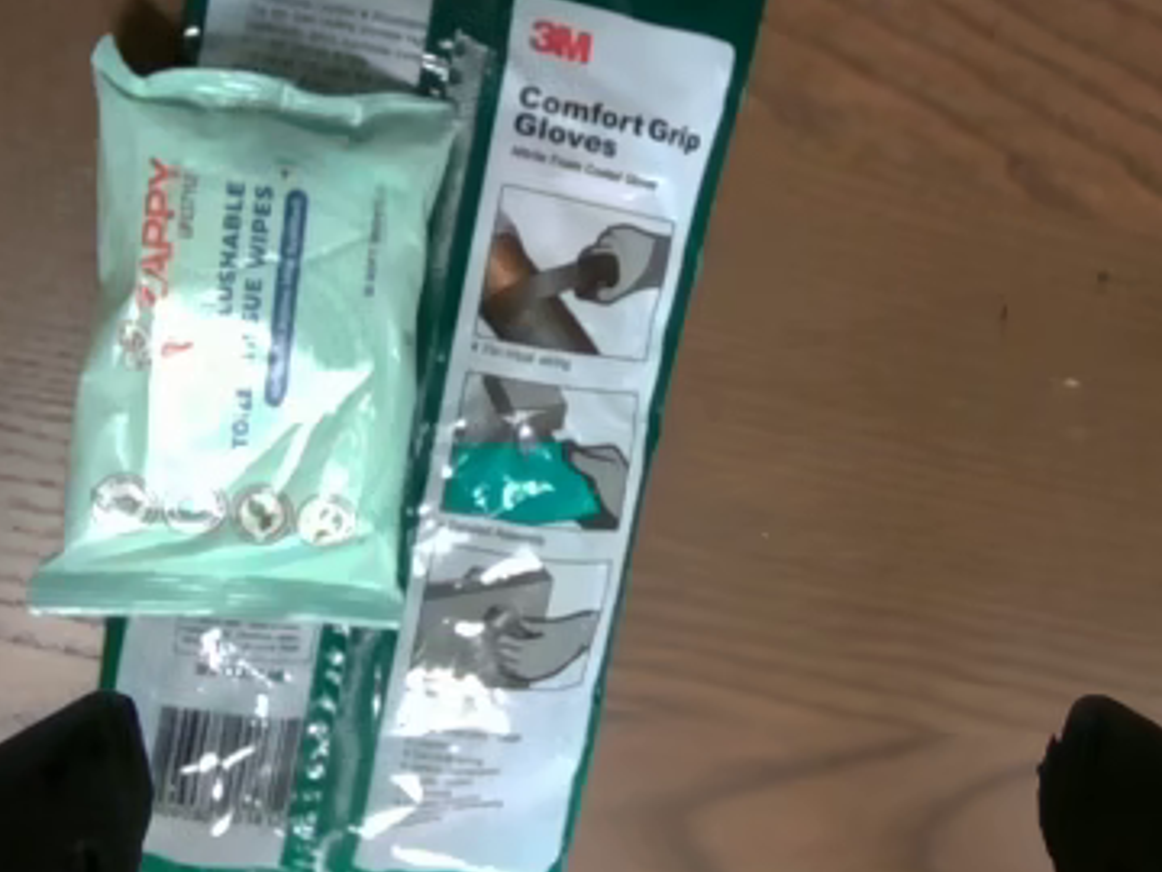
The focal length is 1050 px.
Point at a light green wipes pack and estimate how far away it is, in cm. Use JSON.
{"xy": [269, 179], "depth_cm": 22.4}
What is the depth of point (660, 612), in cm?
31.7
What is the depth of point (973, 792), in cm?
37.0
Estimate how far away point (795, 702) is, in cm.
33.9
